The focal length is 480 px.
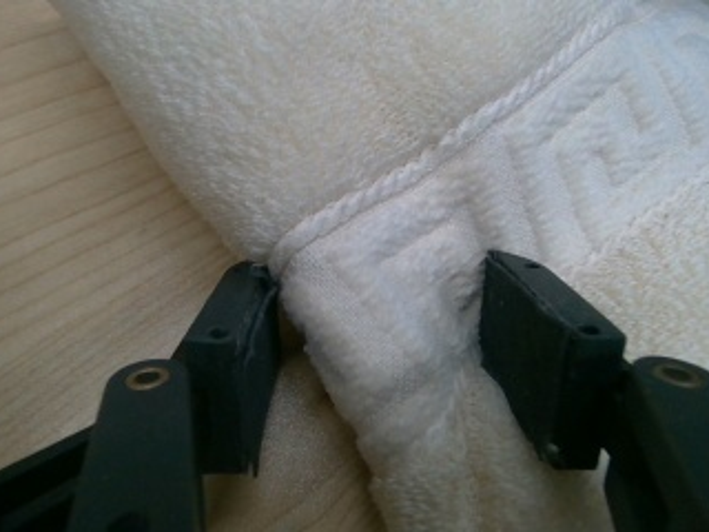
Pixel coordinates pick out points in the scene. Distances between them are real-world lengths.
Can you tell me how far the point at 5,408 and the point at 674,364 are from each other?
0.12 m

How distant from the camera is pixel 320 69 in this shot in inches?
3.94

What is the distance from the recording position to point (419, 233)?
0.314ft

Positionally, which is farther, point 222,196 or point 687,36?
point 687,36

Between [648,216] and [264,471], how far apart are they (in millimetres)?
100

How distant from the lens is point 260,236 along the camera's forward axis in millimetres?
90

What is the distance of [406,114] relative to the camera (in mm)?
103

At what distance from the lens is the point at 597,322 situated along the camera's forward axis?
73mm

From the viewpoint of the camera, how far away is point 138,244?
113 mm

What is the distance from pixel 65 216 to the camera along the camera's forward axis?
0.11 metres

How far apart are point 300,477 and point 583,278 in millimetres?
71

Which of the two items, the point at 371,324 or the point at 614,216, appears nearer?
the point at 371,324

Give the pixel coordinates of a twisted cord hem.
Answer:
(439,145)

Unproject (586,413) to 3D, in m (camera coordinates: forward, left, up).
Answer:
(0.075, -0.035, -0.023)

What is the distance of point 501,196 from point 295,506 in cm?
7.6

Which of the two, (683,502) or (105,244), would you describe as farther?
(105,244)

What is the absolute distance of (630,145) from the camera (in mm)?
119

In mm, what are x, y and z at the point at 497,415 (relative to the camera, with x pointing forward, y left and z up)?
(87, -25, -27)
